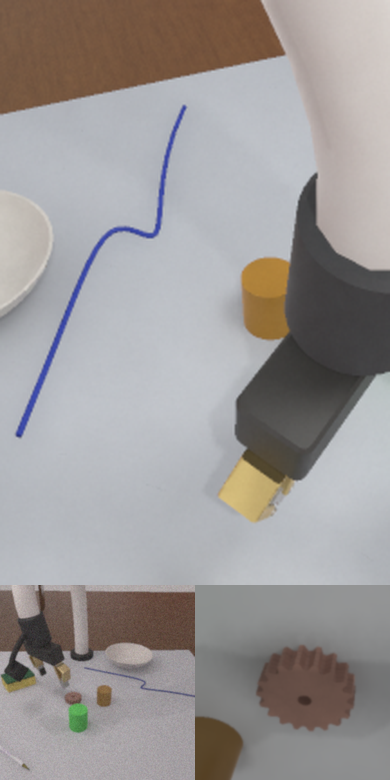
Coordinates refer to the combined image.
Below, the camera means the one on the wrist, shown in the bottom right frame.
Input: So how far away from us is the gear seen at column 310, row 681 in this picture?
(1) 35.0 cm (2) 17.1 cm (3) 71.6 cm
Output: (2) 17.1 cm
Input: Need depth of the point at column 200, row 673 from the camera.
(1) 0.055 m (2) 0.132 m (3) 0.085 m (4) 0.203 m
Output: (4) 0.203 m
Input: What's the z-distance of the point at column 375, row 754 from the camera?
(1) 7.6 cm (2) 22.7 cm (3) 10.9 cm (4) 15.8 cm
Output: (2) 22.7 cm
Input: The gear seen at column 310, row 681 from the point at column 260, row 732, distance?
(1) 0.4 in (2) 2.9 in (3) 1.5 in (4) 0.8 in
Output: (2) 2.9 in
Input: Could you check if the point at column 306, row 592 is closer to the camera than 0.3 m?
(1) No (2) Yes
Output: (2) Yes
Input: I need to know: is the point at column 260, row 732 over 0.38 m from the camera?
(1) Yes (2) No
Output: (2) No
